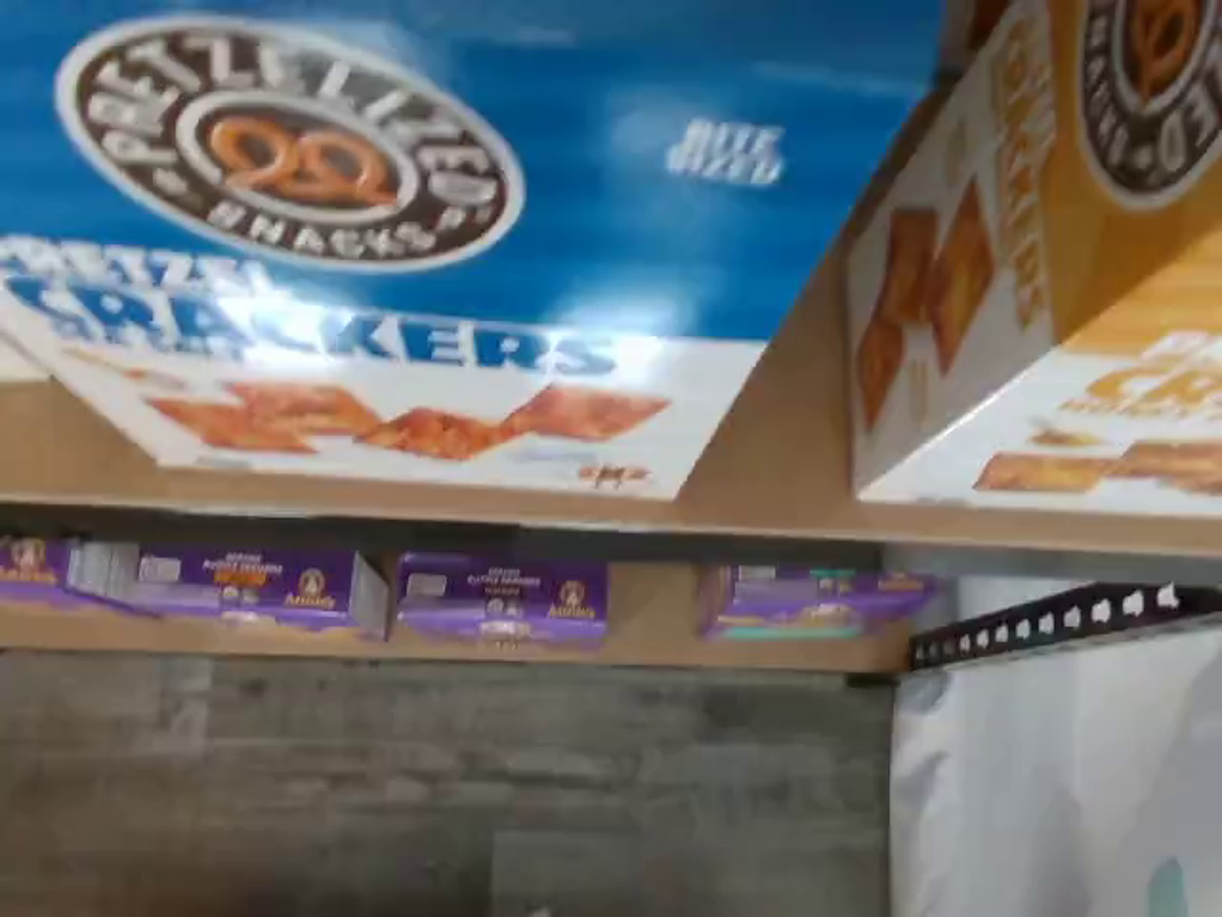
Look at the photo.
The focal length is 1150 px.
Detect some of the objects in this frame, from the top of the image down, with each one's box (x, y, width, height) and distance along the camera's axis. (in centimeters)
- blue pretzel cracker box: [0, 0, 941, 499]; 16.3 cm
- yellow pretzel cracker box: [846, 0, 376, 516]; 20.6 cm
- purple snack box: [0, 539, 80, 67]; 74.3 cm
- purple snack box: [101, 544, 289, 96]; 75.2 cm
- purple snack box: [397, 554, 210, 90]; 75.9 cm
- purple snack box: [701, 565, 237, 75]; 78.1 cm

